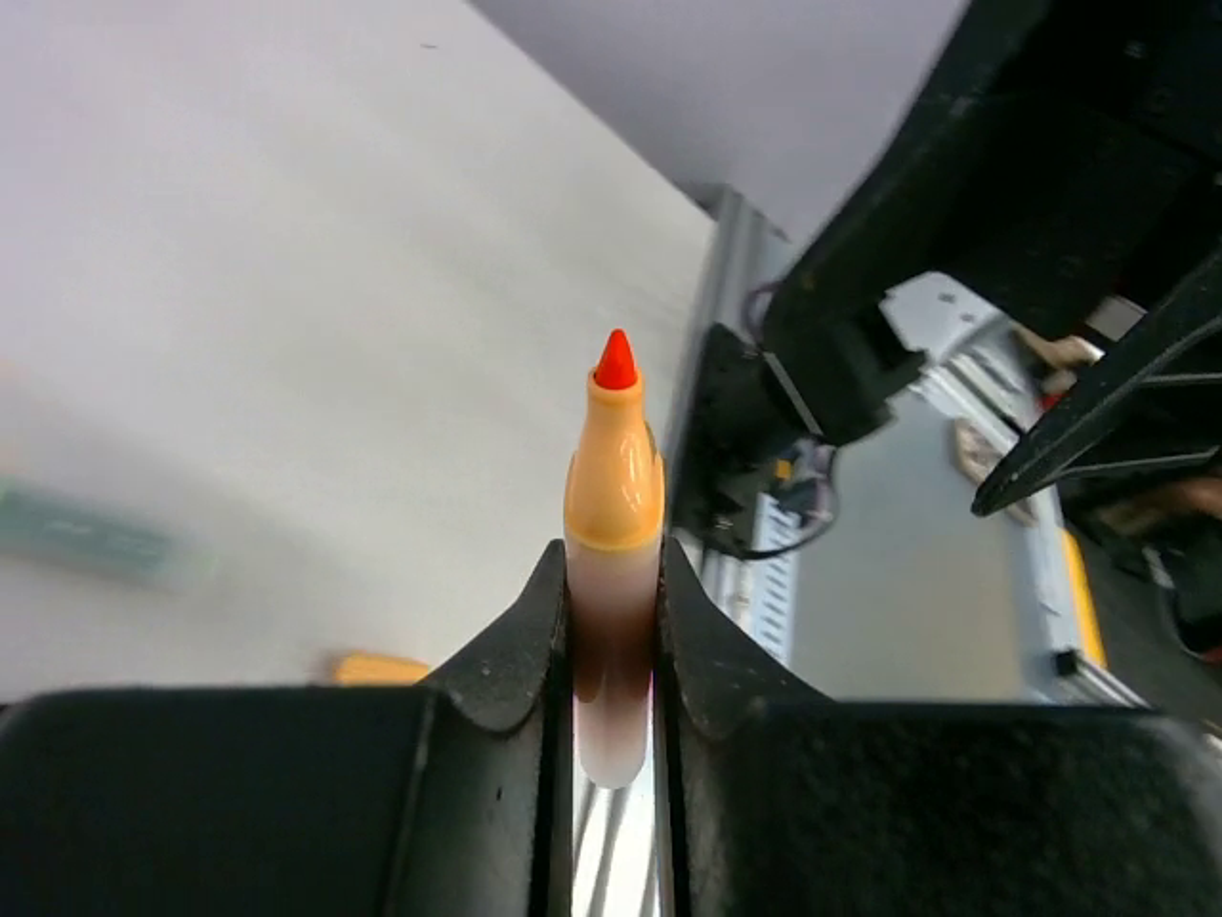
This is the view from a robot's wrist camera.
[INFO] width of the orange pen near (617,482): 1.3 centimetres
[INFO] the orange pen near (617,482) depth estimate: 9.9 centimetres
